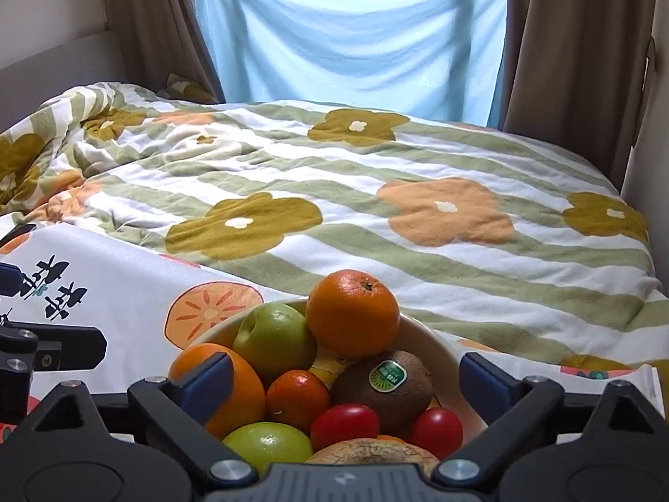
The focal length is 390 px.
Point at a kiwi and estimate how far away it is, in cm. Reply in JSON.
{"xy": [385, 385], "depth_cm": 21.0}
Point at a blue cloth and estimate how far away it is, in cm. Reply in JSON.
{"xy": [354, 32], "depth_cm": 130.0}
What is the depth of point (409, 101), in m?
1.405
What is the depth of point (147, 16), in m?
1.330
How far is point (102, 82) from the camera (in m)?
1.212
